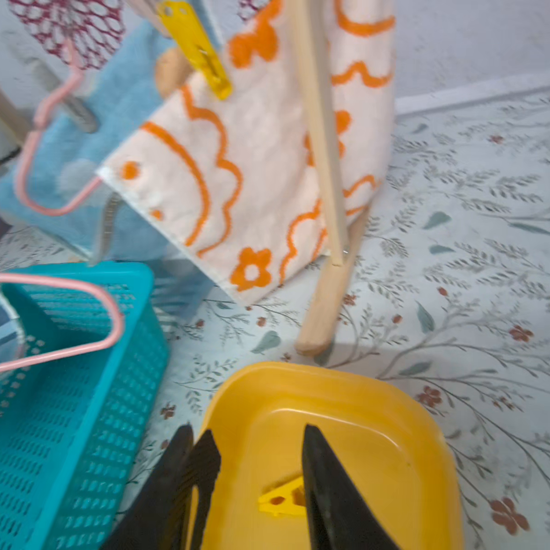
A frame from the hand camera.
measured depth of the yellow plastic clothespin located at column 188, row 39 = 18.1 centimeters
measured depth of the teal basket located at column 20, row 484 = 32.4 centimeters
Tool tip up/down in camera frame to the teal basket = Down
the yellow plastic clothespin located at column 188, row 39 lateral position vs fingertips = 3.7 centimeters left
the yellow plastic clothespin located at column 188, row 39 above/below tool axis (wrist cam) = 12.0 centimeters up
